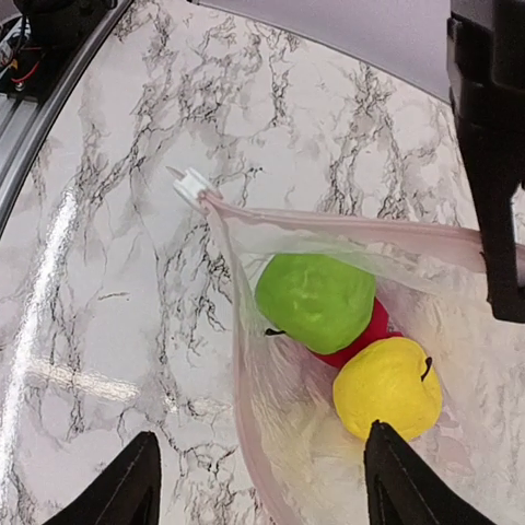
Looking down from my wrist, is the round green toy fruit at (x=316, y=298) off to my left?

No

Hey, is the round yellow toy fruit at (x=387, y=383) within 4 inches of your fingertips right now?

No

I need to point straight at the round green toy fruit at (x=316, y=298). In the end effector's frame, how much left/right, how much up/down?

Right by 3.5 centimeters, down by 2.9 centimeters

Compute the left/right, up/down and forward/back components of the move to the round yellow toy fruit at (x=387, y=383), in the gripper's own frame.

Right by 8.3 centimeters, down by 7.9 centimeters, forward by 10.1 centimeters

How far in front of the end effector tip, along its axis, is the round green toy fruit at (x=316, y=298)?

12.5 centimeters

